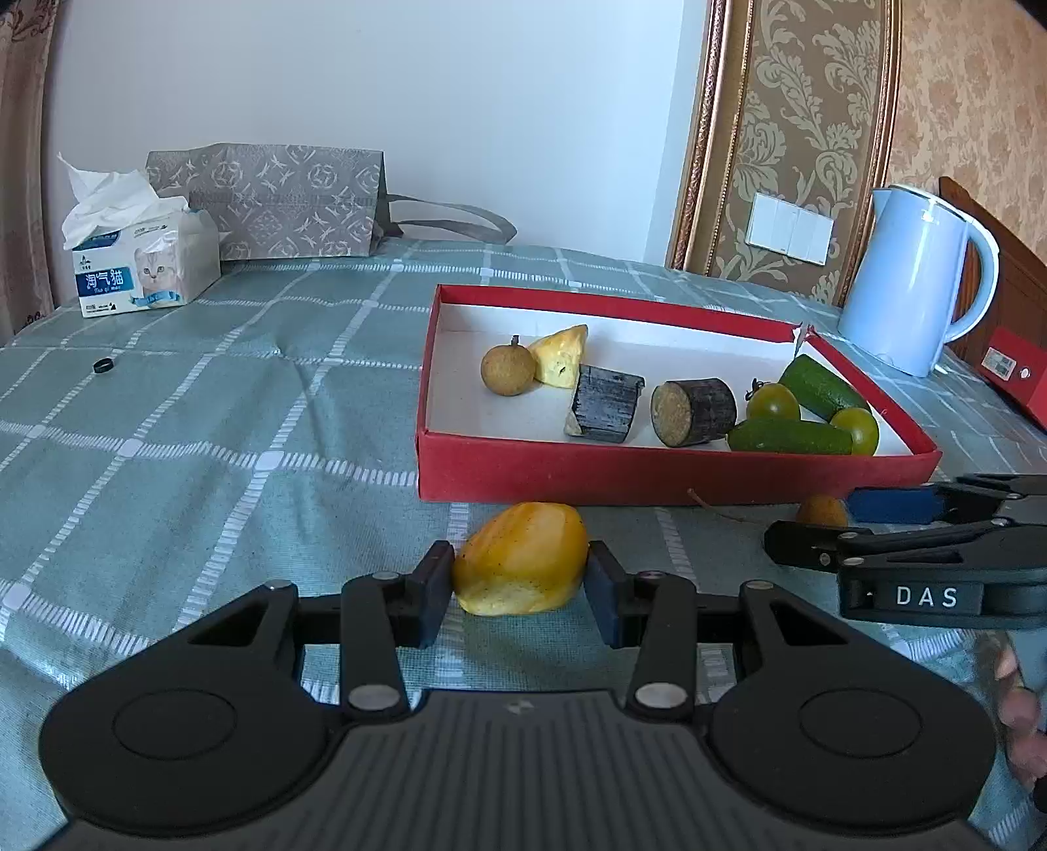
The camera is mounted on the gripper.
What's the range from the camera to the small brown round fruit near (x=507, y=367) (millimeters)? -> 258 millimeters.
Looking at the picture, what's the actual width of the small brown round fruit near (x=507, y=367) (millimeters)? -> Something like 30 millimeters.
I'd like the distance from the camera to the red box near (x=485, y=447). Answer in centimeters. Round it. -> About 18 centimeters.
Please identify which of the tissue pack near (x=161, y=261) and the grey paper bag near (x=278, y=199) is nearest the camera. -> The tissue pack is closer.
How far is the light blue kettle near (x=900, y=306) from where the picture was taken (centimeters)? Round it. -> 46 centimeters, roughly.
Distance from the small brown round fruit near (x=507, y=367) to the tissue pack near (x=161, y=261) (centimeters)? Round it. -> I get 33 centimeters.
